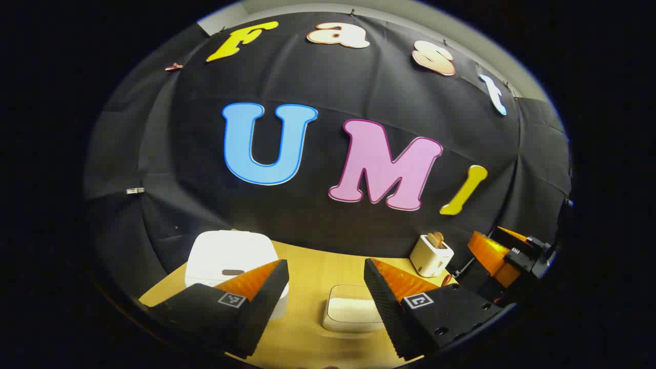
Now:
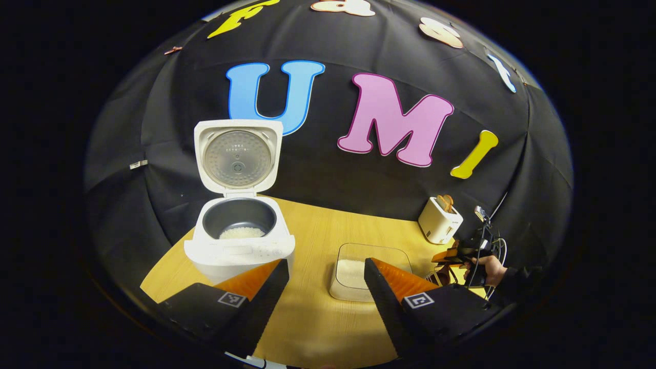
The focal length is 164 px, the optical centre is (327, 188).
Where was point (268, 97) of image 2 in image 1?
[262, 142]
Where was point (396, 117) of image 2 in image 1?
[385, 164]
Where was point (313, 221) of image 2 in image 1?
[305, 263]
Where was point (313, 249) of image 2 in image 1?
[305, 290]
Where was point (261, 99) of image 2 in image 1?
[256, 144]
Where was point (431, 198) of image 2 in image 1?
[422, 236]
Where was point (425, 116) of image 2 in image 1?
[413, 161]
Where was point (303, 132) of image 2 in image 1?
[295, 181]
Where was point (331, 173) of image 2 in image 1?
[323, 218]
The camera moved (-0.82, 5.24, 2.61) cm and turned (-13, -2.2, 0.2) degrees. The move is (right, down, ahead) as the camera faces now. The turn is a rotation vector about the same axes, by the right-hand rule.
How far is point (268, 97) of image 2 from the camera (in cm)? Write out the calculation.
Same point in image 1: (262, 142)
Lens distortion: too large to triangulate
Estimated depth: about 41.6 cm
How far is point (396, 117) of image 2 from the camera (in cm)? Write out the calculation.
Same point in image 1: (385, 164)
Lens distortion: too large to triangulate
Estimated depth: about 43.1 cm
